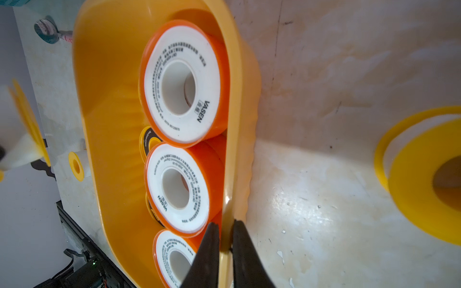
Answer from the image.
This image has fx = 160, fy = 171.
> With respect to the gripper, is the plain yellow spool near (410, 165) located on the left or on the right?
Easy: right.
